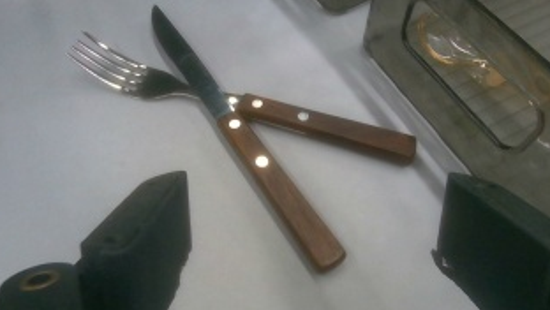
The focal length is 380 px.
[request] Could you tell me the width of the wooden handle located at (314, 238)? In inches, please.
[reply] 0.5
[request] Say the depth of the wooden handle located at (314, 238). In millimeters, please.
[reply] 175
